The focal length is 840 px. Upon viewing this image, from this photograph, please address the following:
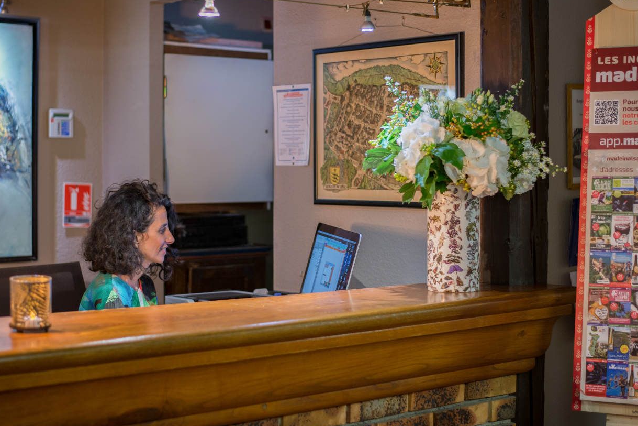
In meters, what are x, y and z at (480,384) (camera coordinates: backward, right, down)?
(-2.91, 0.55, 0.59)

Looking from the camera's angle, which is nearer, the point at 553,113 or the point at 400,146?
the point at 400,146

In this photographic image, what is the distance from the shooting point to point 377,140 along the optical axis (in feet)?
9.53

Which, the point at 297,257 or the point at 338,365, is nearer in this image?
the point at 338,365

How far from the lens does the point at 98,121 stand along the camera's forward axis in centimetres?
526

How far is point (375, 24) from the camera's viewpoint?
3740mm

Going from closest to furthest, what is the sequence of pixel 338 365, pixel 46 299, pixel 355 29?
pixel 46 299 → pixel 338 365 → pixel 355 29

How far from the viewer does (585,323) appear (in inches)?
116

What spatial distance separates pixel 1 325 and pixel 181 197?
3.65m

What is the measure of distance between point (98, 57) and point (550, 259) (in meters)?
3.20

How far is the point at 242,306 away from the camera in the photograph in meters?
2.48

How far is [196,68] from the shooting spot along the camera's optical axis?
18.8ft

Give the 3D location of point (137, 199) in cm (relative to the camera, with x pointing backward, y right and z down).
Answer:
(-317, -69, -5)

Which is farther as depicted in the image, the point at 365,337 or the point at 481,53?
the point at 481,53

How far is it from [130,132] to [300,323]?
3.09 metres

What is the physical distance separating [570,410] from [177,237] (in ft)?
9.13

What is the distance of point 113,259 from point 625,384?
6.10 ft

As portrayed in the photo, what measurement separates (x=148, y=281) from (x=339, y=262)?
0.78 m

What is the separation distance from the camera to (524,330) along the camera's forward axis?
2.95 metres

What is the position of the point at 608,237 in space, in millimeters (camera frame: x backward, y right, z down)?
(-2922, 1001, 84)

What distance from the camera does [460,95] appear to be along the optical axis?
340 cm

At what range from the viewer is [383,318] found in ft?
8.12

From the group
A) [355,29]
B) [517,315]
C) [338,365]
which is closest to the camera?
[338,365]
